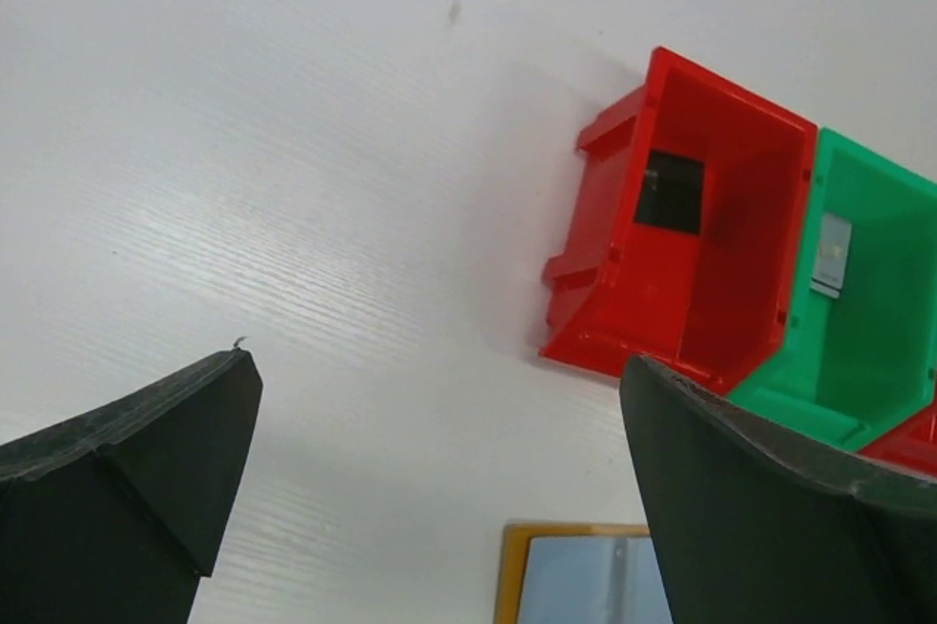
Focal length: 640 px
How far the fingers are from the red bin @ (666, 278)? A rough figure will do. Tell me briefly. About 315 mm.
